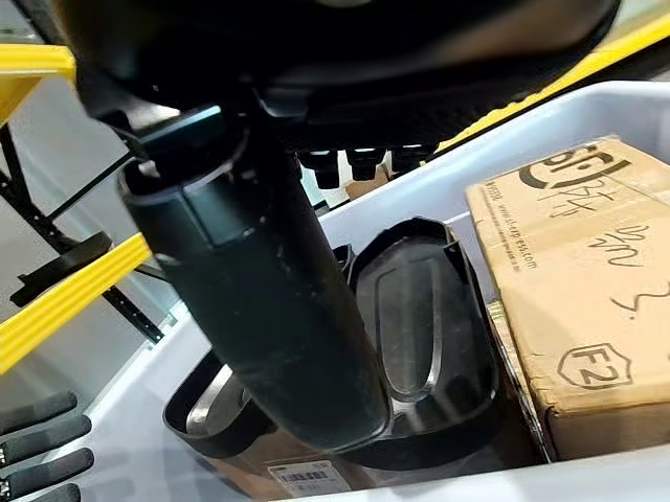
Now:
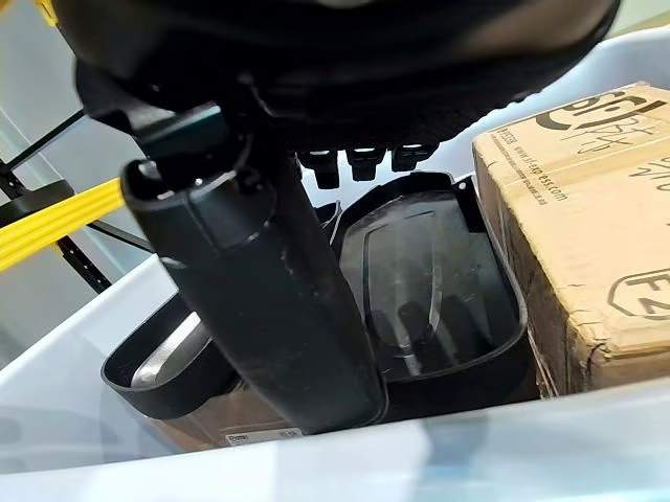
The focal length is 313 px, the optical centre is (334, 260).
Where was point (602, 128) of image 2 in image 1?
[573, 189]
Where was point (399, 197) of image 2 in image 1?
[403, 238]
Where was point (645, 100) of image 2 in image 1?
[612, 159]
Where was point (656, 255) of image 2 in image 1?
[599, 330]
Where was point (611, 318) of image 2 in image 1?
[559, 386]
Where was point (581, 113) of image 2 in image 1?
[557, 169]
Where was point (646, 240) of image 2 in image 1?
[593, 314]
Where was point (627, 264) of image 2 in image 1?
[576, 336]
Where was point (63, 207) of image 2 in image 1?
[108, 261]
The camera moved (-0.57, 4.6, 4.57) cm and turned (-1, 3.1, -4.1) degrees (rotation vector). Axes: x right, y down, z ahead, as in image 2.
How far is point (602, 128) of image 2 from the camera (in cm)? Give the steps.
Same point in image 1: (573, 189)
Lens distortion: small
Without the rotation = (573, 189) rotated by (1, -3.1, 4.1) degrees = (552, 202)
Parallax in y = 202 - 128 = 74 px
Pixels from centre = 202 - 260 = -58 px
Depth = (focal length * move down - pixels from centre * move ahead) / parallax = (313 * 4.6 - (-58) * 4.57) / 74 = (1439.8 - (-265.06)) / 74 = 1704.86 / 74 = 23.0 cm
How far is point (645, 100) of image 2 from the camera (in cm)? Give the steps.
Same point in image 1: (612, 159)
Lens distortion: small
Without the rotation = (612, 159) rotated by (1, -3.1, 4.1) degrees = (591, 176)
Parallax in y = 176 - 100 = 76 px
Pixels from centre = 176 - 260 = -84 px
Depth = (focal length * move down - pixels from centre * move ahead) / parallax = (313 * 4.6 - (-84) * 4.57) / 76 = (1439.8 - (-383.88)) / 76 = 1823.68 / 76 = 24.0 cm
